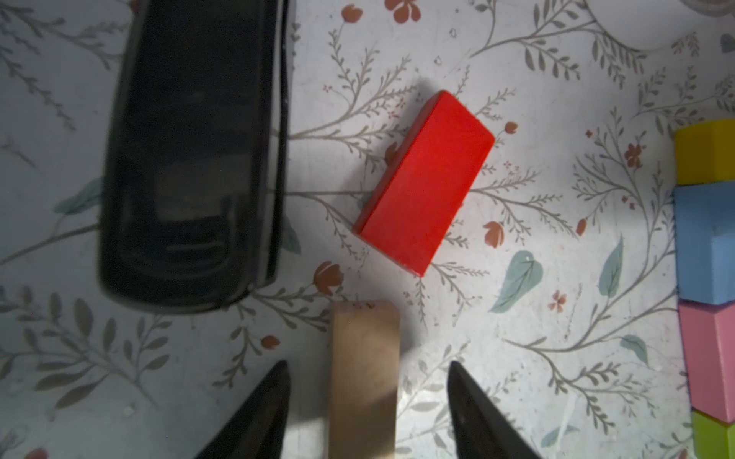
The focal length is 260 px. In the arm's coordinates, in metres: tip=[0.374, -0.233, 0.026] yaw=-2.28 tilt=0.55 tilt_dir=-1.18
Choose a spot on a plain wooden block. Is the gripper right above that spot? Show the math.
Plain wooden block: pixel (366, 322)
Where the gripper would land: (367, 374)
Error right in the image ≈ -0.002 m
Error up in the image ≈ 0.019 m
Image right, in the arm's axes = (cos(yaw), sin(yaw)) = (cos(-2.28), sin(-2.28)) = (-0.651, -0.759)
Image up, in the arm's axes = (-sin(yaw), cos(yaw)) = (0.759, -0.651)
Move = error right × image right + error up × image up = -0.002 × (-0.651, -0.759) + 0.019 × (0.759, -0.651) = (0.016, -0.011) m
Target = tip + move = (0.374, -0.233) + (0.016, -0.011) = (0.390, -0.244) m
Length of the move = √(0.016² + (-0.011)²) = 0.019 m
Lined up (within 0.02 m)? 0.019 < 0.02, so yes
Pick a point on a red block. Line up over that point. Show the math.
Red block: pixel (419, 193)
Where the gripper would land: (367, 374)
Error right in the image ≈ 0.018 m
Error up in the image ≈ 0.062 m
Image right, in the arm's axes = (cos(yaw), sin(yaw)) = (cos(-2.28), sin(-2.28)) = (-0.651, -0.759)
Image up, in the arm's axes = (-sin(yaw), cos(yaw)) = (0.759, -0.651)
Move = error right × image right + error up × image up = 0.018 × (-0.651, -0.759) + 0.062 × (0.759, -0.651) = (0.035, -0.054) m
Target = tip + move = (0.374, -0.233) + (0.035, -0.054) = (0.409, -0.287) m
Length of the move = √(0.035² + (-0.054)²) = 0.064 m
Lined up before moving (within 0.02 m)? 0.064 ≥ 0.02, so no
